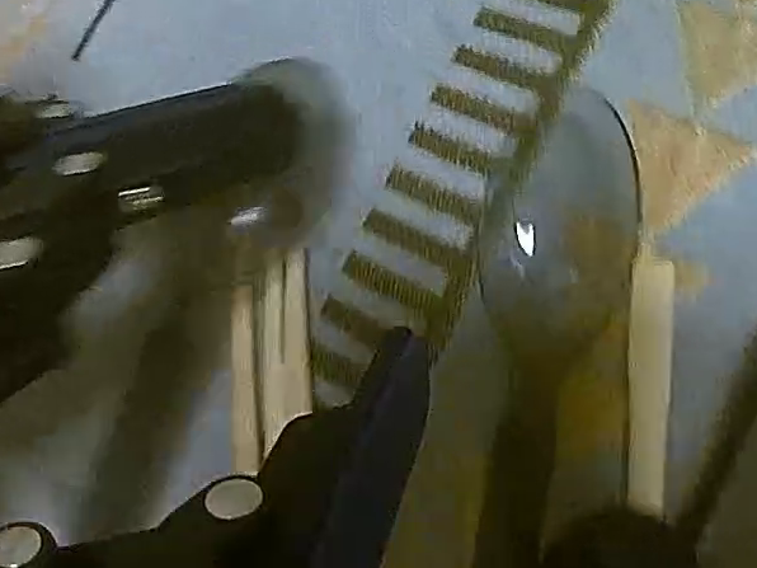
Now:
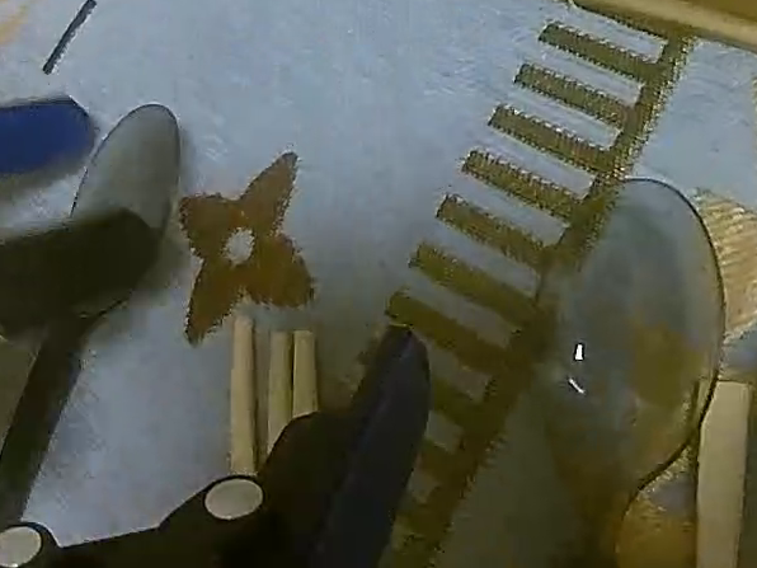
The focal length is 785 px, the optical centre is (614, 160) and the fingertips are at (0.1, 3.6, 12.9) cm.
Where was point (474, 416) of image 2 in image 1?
[437, 309]
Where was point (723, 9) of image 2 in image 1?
out of view
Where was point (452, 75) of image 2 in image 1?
[422, 25]
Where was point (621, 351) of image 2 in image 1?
[557, 237]
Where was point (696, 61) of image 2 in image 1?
out of view
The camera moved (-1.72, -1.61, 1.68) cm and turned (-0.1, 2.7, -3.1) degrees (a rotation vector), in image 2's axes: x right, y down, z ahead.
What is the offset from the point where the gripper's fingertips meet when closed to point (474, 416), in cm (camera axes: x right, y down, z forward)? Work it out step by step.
In image 1: (437, 309)
Lens distortion: small
Without the rotation = (437, 309) rotated by (0.1, -2.7, 3.1) degrees = (390, 298)
Shift in y = 298 − 416 = -118 px
Pixels from centre = 298 − 160 = 138 px
Depth = (focal length × move down − pixels from centre × move ahead) ÷ shift = (785 × (-1.61) − 138 × 1.68) ÷ (-118) = (-1263.85 − 231.84) ÷ (-118) = -1495.69 ÷ (-118) = 12.7 cm
Right of the camera ≈ -2.4 cm
Down from the camera ≈ 4.3 cm
From the fingertips = (right, down, depth) − fingertips = (-2.4, 4.3, 12.7) − (0.1, 3.6, 12.9) = (-2.5, 0.7, -0.2) cm
If I closed now, would that point be between the fingertips? maybe
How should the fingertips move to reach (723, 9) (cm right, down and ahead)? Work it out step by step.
In image 1: out of view, so can't triangulate
Estimated depth ≈ 13.0 cm
Right of the camera = (x − centre x) × depth ÷ focal length = (723 − 614) × 13.0 ÷ 785 = 1.8 cm
Down from the camera = (y − centre y) × depth ÷ focal length = (9 − 160) × 13.0 ÷ 785 = -2.5 cm
From the fingertips = (right, down, depth) − fingertips = (1.8, -2.5, 13.0) − (0.1, 3.6, 12.9) = (1.7, -6.1, 0.1) cm
If I closed now, would that point be between the fingertips? no
